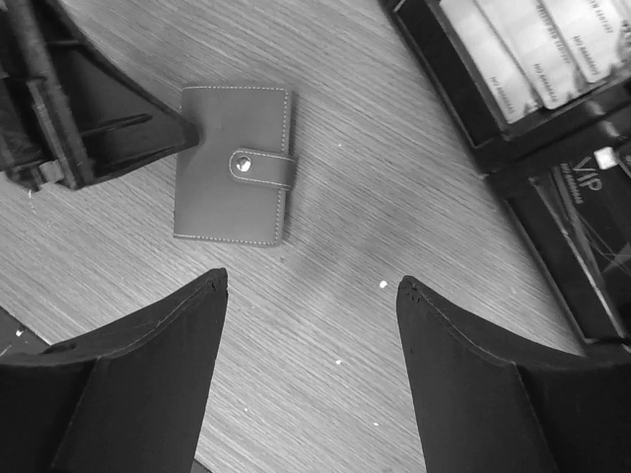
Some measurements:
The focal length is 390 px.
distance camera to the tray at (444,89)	8.2 inches.
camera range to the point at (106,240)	11.3 inches.
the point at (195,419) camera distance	4.5 inches.
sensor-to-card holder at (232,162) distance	9.6 inches.
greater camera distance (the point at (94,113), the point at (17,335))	The point at (17,335).
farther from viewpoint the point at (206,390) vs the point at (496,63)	The point at (496,63).
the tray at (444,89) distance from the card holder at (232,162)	5.2 inches.
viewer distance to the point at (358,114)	9.9 inches.
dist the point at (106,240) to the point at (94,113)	5.0 inches.
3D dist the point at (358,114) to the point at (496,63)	3.3 inches.
